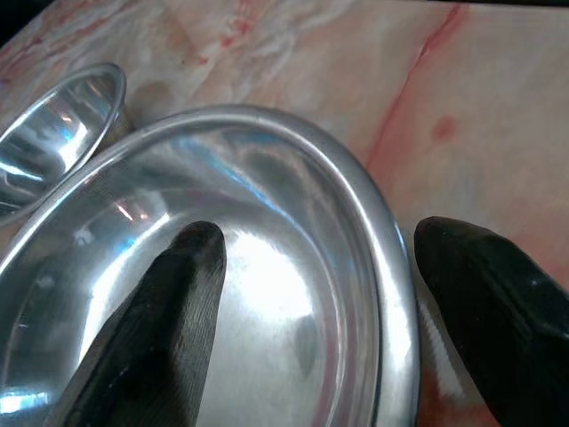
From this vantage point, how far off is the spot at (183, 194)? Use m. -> Approx. 0.164 m.
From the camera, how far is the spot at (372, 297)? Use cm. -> Approx. 8.2 cm.
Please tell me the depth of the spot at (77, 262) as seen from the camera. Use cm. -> Approx. 16.4 cm.
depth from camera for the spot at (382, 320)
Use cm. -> Approx. 7.5 cm.
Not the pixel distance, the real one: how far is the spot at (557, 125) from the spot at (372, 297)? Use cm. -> Approx. 9.6 cm.
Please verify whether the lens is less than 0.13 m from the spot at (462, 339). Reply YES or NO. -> YES.
